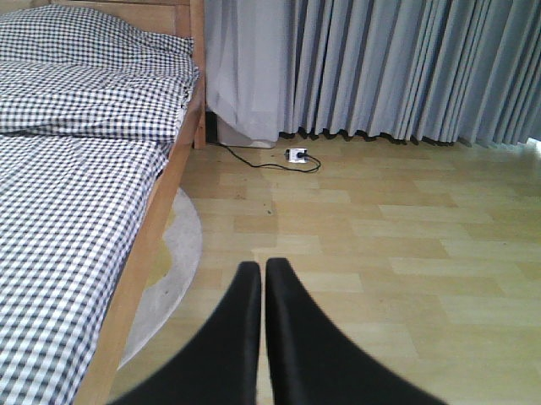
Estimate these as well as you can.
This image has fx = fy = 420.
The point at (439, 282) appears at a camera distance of 150 cm.
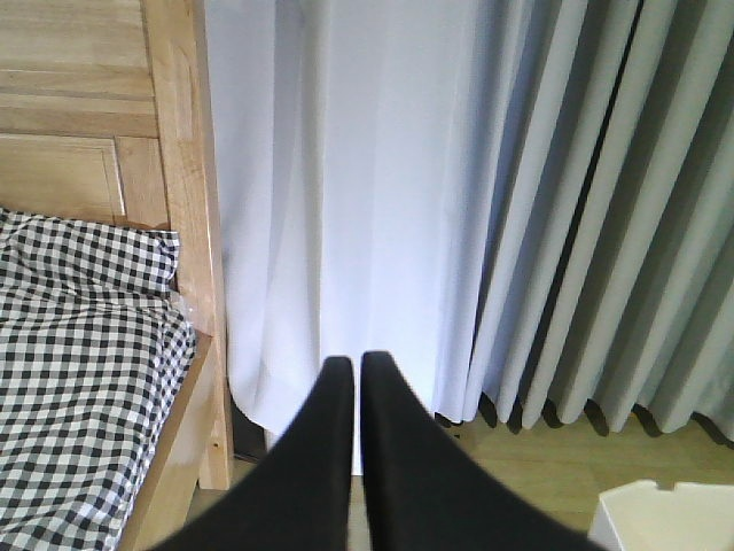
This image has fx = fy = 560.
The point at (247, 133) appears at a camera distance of 95 cm.
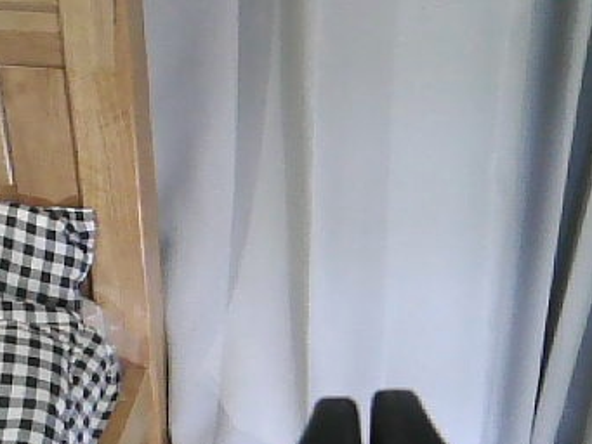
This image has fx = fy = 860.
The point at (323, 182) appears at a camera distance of 93 cm.
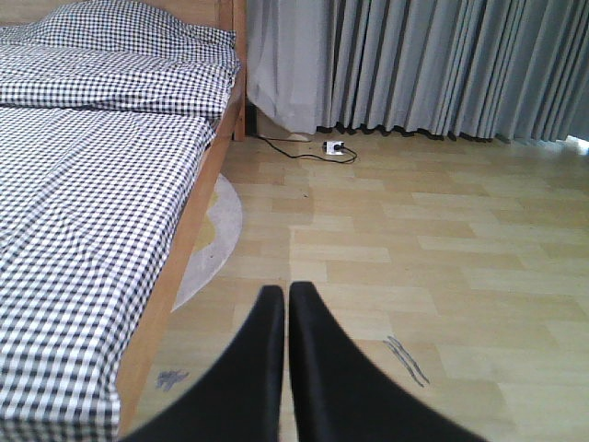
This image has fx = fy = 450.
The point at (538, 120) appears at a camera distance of 274 cm.
